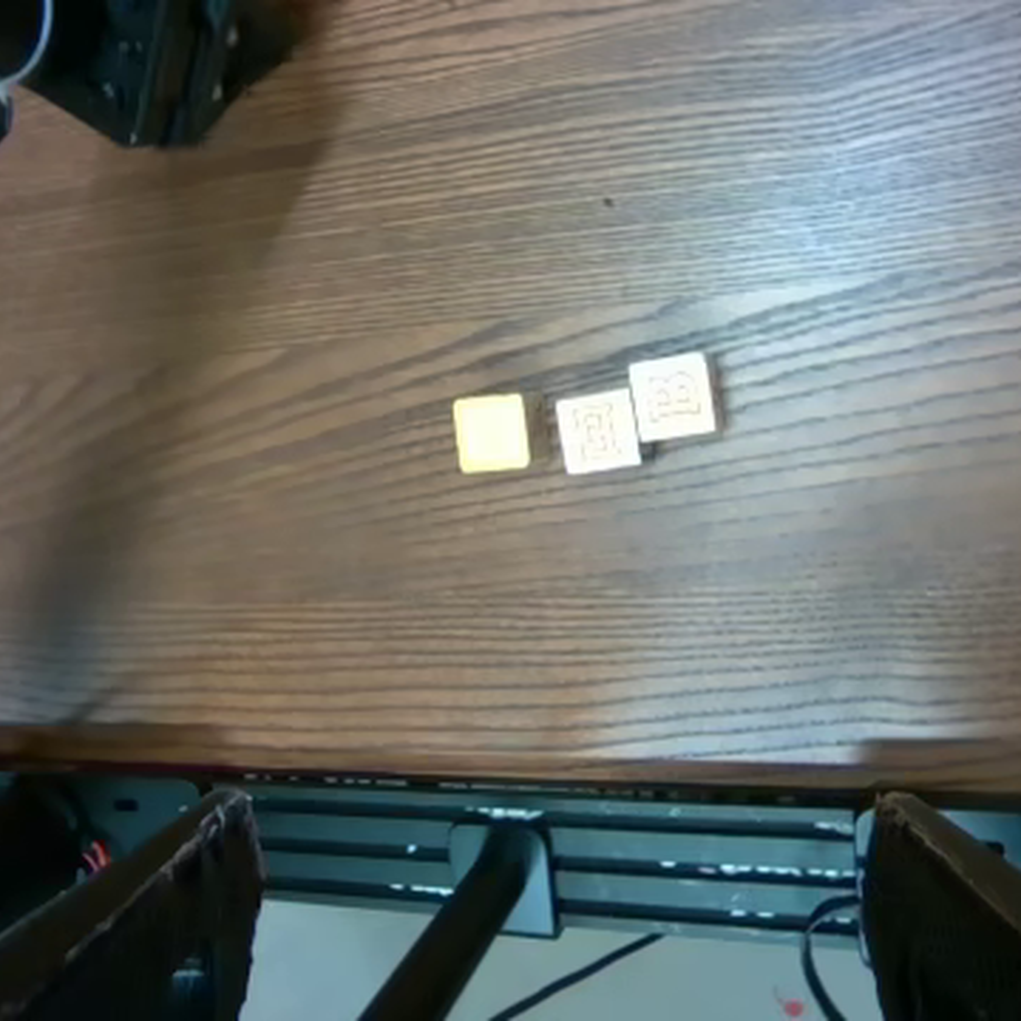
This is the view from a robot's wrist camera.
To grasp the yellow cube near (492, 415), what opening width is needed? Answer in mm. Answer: Approx. 29 millimeters.
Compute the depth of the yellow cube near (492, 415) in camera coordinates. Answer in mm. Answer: Approx. 374 millimeters.
